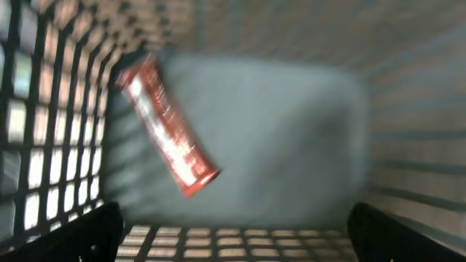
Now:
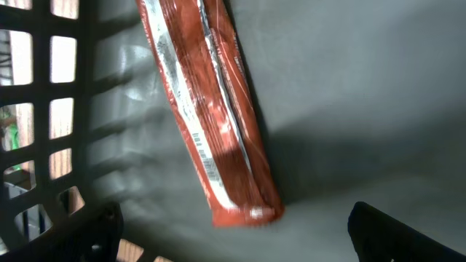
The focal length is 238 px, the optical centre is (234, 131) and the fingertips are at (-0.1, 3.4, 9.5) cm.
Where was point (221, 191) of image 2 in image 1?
[187, 174]
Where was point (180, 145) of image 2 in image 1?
[160, 163]
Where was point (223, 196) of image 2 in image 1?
[187, 178]
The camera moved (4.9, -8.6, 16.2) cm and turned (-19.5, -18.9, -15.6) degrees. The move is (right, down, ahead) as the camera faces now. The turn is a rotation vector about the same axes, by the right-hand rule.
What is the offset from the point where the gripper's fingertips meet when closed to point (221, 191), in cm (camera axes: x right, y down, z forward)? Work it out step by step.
In image 1: (187, 174)
Lens distortion: small
Corrected for the turn = (187, 174) rotated by (19.5, 18.9, 15.6) degrees = (267, 89)
Parallax in y = 89 − 191 = -102 px
Pixels from centre = 89 − 131 = -42 px
Depth = (focal length × move down − pixels from centre × move ahead) ÷ parallax = (238 × (-8.6) − (-42) × 16.2) ÷ (-102) = (-2046.8 − (-680.4)) ÷ (-102) = -1366.4 ÷ (-102) = 13.4 cm
Right of the camera = (x − centre x) × depth ÷ focal length = (221 − 234) × 13.4 ÷ 238 = -0.7 cm
Down from the camera = (y − centre y) × depth ÷ focal length = (191 − 131) × 13.4 ÷ 238 = 3.4 cm
Offset = (right, down, depth) − fingertips = (-0.7, 3.4, 13.4) − (-0.1, 3.4, 9.5) = (-0.6, 0.0, 3.9) cm
Would the fingertips close on that exact spot? no
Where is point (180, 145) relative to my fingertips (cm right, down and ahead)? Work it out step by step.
In image 1: (160, 163)
Lens distortion: small
Corrected for the turn = (160, 163) rotated by (19.5, 18.9, 15.6) degrees = (245, 72)
Parallax in y = 72 − 145 = -73 px
Pixels from centre = 72 − 131 = -59 px
Depth = (focal length × move down − pixels from centre × move ahead) ÷ parallax = (238 × (-8.6) − (-59) × 16.2) ÷ (-73) = (-2046.8 − (-955.8)) ÷ (-73) = -1091 ÷ (-73) = 14.9 cm
Right of the camera = (x − centre x) × depth ÷ focal length = (180 − 234) × 14.9 ÷ 238 = -3.4 cm
Down from the camera = (y − centre y) × depth ÷ focal length = (145 − 131) × 14.9 ÷ 238 = 0.9 cm
Offset = (right, down, depth) − fingertips = (-3.4, 0.9, 14.9) − (-0.1, 3.4, 9.5) = (-3.3, -2.5, 5.4) cm
Would the fingertips close on that exact spot? no
